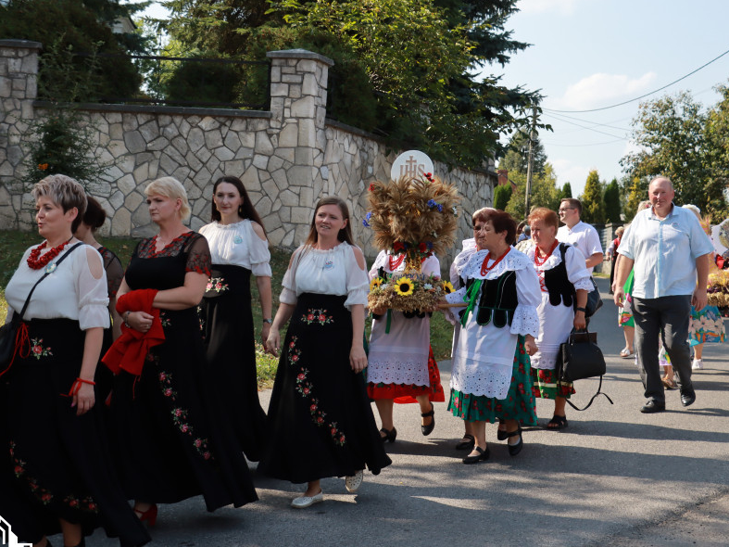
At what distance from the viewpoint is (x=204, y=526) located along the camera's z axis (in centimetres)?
533

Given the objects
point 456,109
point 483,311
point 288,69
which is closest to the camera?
point 483,311

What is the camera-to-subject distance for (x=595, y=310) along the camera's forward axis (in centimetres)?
926

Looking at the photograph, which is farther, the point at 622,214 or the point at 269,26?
the point at 622,214

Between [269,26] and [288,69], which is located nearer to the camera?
[288,69]

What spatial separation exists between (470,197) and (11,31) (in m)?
12.4

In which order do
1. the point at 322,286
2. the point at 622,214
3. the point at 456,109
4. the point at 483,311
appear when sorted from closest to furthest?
the point at 322,286
the point at 483,311
the point at 456,109
the point at 622,214

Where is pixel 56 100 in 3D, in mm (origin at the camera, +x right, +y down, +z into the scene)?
(-5282, -2969, 15676)

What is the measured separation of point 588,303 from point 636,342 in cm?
73

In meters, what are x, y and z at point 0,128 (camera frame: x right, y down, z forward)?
(-6.48, -2.58, 16.20)

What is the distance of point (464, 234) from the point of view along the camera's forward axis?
2451 centimetres

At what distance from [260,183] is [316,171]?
1034 millimetres

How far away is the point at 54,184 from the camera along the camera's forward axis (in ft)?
14.6

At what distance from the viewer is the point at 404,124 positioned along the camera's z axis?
19.7 metres

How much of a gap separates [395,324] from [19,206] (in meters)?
10.9

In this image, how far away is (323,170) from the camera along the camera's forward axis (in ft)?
56.5

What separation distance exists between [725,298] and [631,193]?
2916 centimetres

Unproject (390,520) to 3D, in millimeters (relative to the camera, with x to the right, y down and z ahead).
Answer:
(155, 1480, 5545)

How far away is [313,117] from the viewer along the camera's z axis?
16.7m

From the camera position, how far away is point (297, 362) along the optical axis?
5.98 m

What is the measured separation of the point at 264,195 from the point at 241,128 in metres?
1.27

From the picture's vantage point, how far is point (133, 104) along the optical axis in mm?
16847
